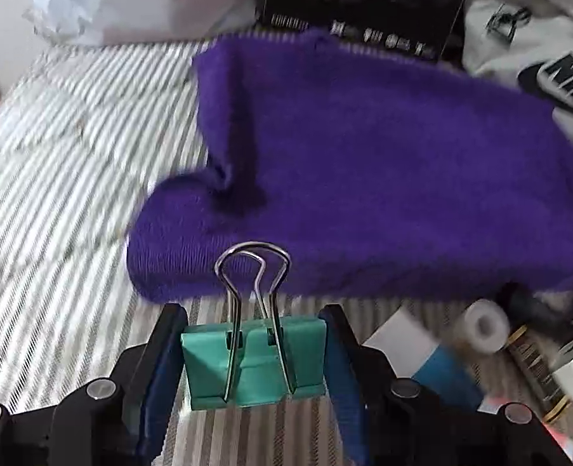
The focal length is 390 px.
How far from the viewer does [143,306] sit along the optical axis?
185 mm

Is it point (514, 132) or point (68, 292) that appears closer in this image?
point (68, 292)

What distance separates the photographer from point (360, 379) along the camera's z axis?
8.1 cm

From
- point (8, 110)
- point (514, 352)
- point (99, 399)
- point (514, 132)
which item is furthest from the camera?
point (514, 132)

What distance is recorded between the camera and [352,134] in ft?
0.936

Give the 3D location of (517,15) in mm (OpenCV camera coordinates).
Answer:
(264, -234, 327)

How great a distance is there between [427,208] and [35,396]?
0.842 feet

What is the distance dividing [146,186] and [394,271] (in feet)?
0.511

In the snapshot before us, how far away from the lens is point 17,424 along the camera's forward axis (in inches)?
2.44

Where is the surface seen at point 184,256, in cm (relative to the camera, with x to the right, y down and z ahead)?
(-4.3, 1.0, 16.3)

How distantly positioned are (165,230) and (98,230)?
69 millimetres

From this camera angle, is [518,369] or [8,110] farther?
[8,110]

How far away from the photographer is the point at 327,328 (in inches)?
4.31

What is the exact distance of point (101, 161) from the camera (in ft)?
0.783

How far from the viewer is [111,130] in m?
0.257

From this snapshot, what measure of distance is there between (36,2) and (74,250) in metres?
0.282

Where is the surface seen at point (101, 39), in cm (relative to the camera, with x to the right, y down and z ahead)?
(-17.5, -18.5, 30.8)

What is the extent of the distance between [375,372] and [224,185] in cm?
12.7

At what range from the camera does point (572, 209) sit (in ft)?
0.934

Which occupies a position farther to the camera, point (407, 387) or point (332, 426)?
point (332, 426)

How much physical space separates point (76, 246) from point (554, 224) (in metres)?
0.352

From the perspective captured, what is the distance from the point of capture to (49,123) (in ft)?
0.826

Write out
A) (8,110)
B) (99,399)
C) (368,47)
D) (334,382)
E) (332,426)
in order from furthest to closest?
(368,47) > (8,110) > (332,426) > (334,382) > (99,399)
